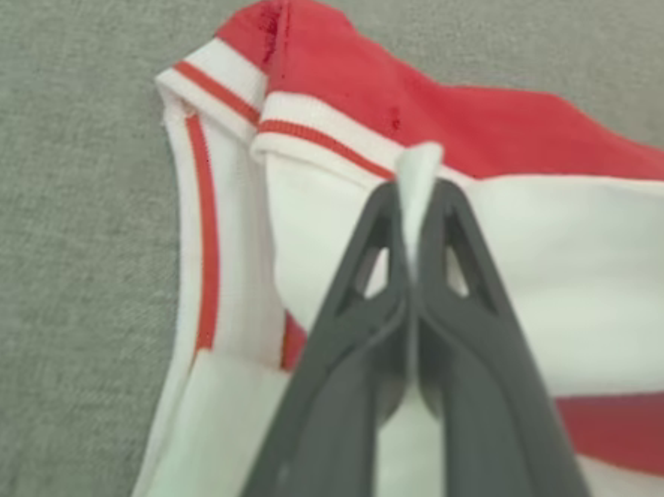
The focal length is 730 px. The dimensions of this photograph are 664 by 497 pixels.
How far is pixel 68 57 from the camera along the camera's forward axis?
18.9 cm

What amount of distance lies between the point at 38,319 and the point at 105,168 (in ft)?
0.132

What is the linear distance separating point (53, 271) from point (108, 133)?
0.130ft

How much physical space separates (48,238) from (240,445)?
60 millimetres

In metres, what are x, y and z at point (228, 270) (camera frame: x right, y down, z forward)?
(-0.022, 0.005, 0.165)

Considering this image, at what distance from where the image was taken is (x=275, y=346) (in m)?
0.158

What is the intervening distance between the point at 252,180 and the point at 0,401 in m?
0.072

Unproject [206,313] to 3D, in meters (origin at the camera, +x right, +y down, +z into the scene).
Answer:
(-0.026, 0.014, 0.158)

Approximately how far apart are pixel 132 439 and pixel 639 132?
189mm

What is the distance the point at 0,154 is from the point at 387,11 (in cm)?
13.4

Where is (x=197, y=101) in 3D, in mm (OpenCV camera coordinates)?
(-33, -37, 185)

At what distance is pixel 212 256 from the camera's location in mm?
166

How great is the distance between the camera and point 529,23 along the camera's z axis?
0.268m

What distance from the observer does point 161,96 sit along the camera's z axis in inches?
7.47

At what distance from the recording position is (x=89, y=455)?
0.139 meters

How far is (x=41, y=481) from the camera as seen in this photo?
13.5 cm

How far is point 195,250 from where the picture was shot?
0.165 metres

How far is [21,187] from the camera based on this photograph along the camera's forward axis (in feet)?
0.540
